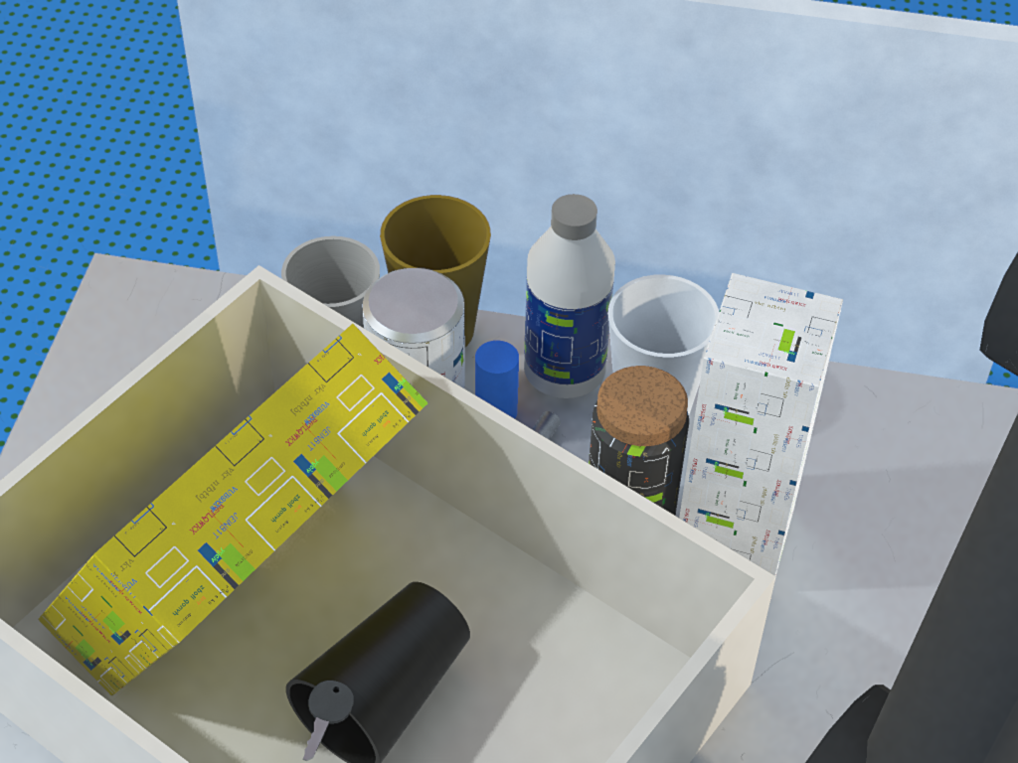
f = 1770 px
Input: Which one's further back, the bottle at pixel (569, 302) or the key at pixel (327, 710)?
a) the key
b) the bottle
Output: b)
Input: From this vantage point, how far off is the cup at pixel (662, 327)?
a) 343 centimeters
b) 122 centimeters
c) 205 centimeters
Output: b)
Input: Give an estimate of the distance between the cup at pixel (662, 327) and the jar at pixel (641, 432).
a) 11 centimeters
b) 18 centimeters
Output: b)
